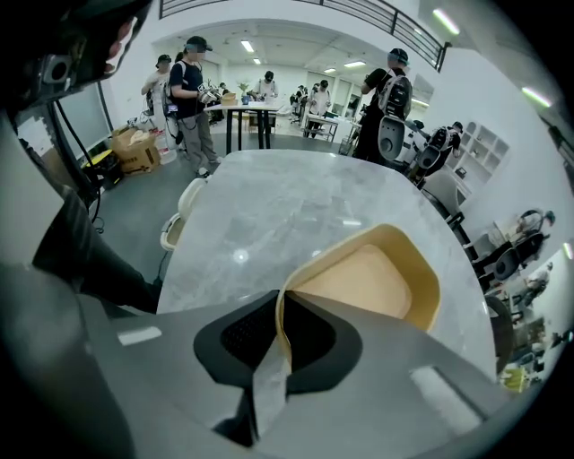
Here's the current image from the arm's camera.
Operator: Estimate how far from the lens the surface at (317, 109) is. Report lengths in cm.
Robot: 233.6 centimetres
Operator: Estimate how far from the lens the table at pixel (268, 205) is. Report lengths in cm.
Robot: 21.4 centimetres
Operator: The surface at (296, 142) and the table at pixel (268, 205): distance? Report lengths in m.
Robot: 2.708 metres
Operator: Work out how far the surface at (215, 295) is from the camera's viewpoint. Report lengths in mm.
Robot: 127 millimetres
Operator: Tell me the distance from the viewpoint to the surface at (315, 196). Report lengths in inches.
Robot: 9.5 inches
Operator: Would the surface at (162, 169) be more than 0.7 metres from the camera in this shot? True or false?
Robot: True
